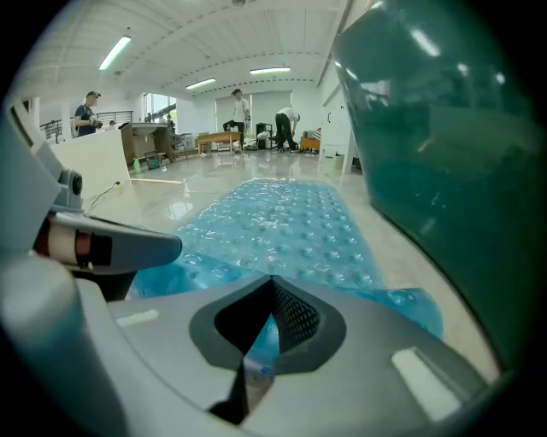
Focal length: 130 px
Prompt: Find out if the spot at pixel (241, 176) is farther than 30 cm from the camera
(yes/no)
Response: Yes

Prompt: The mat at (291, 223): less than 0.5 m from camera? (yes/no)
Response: Yes

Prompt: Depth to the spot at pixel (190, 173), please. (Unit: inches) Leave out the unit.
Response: 32.3

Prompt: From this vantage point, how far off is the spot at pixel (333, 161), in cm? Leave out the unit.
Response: 101.2

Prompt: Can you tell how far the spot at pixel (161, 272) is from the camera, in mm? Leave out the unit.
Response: 150

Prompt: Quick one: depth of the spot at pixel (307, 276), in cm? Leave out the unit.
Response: 16.1

